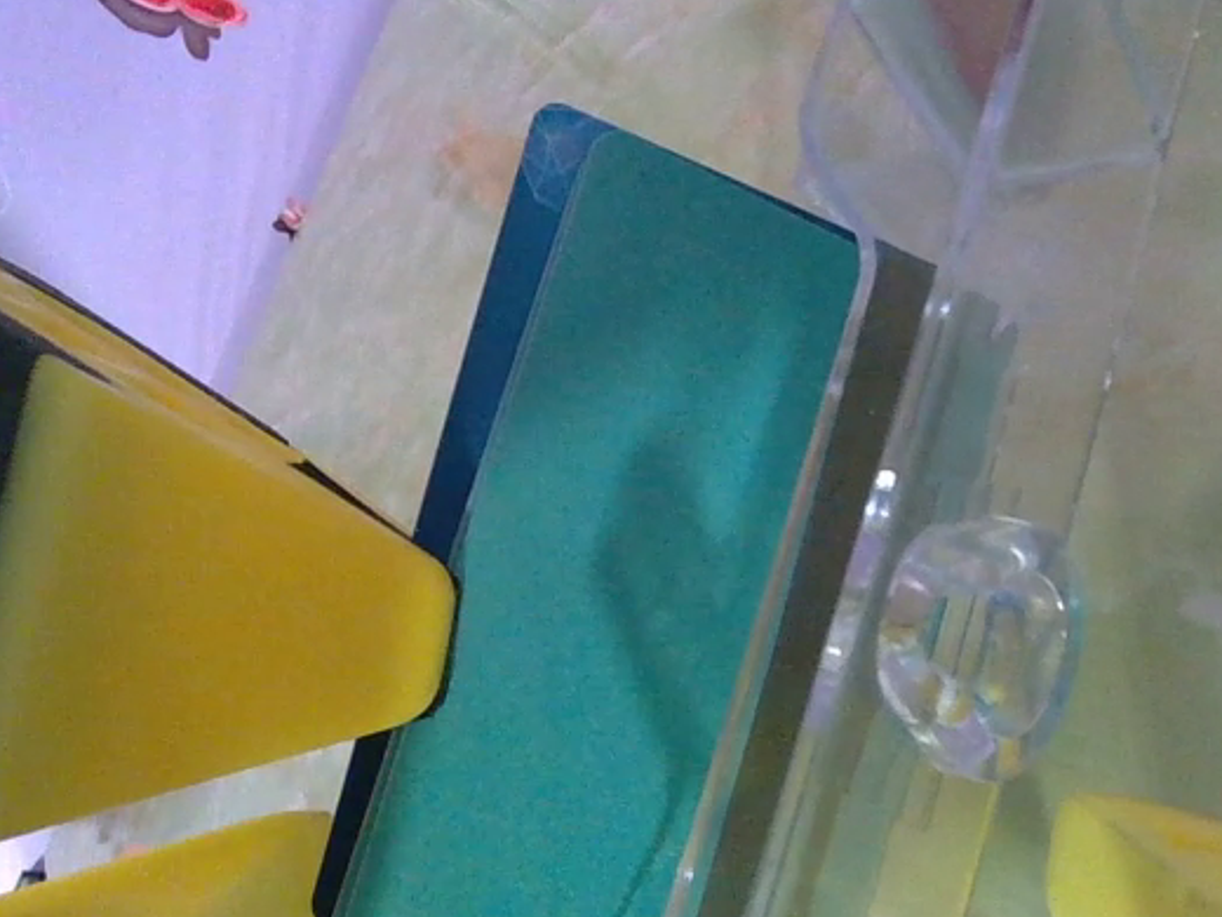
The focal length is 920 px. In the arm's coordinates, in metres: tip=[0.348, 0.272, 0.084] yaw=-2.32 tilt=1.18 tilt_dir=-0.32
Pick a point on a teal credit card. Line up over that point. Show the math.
Teal credit card: at (529, 817)
Where the gripper would land: (1041, 905)
Error right in the picture ≈ -0.011 m
Error up in the picture ≈ 0.003 m
Picture right, in the arm's axes = (cos(yaw), sin(yaw)) = (cos(-2.32), sin(-2.32)) = (-0.681, -0.732)
Picture up, in the arm's axes = (-sin(yaw), cos(yaw)) = (0.732, -0.681)
Move = error right × picture right + error up × picture up = -0.011 × (-0.681, -0.732) + 0.003 × (0.732, -0.681) = (0.010, 0.006) m
Goal = tip + move = (0.348, 0.272) + (0.010, 0.006) = (0.358, 0.278) m
Length of the move = √(0.010² + 0.006²) = 0.012 m
Lined up already (within 0.02 m)? 0.012 < 0.02, so yes
